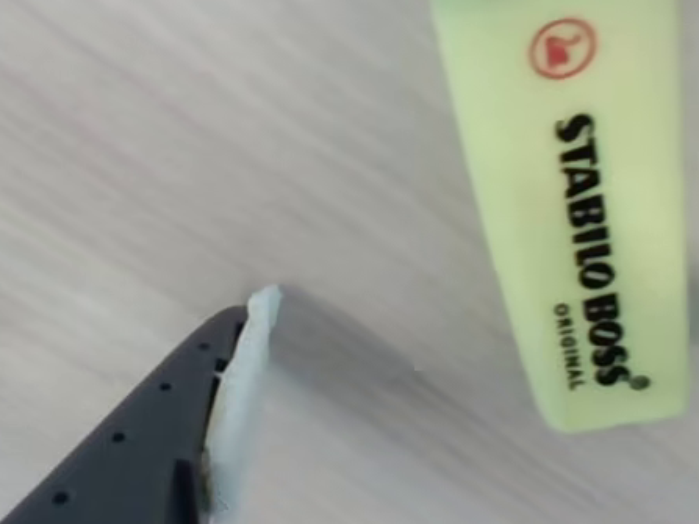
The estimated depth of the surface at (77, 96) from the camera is 9.9 cm.
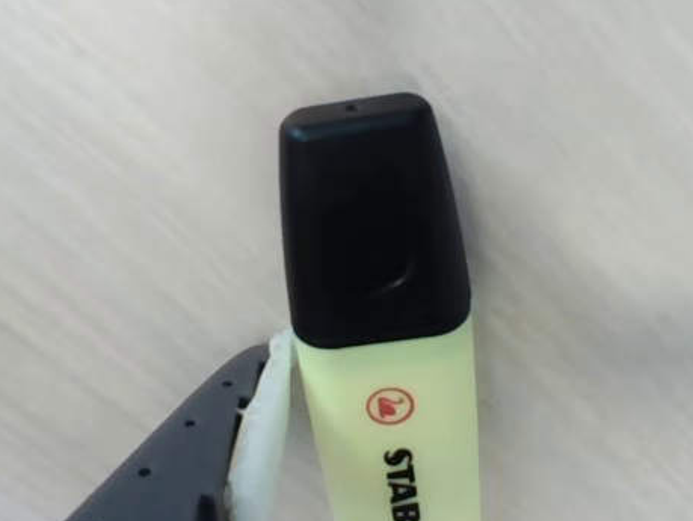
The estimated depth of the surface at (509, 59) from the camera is 11.0 cm.
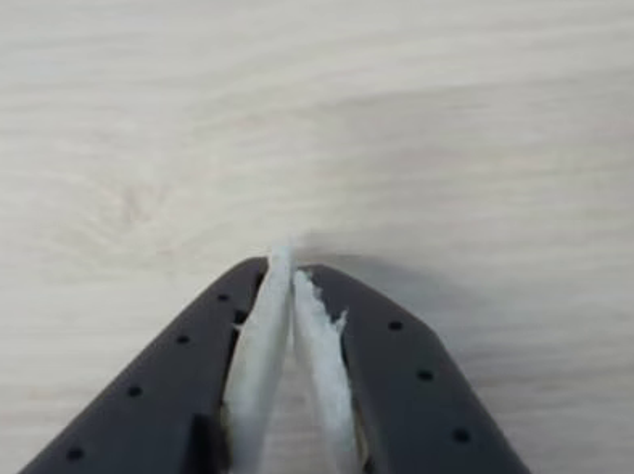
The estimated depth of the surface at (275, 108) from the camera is 13.0 cm.
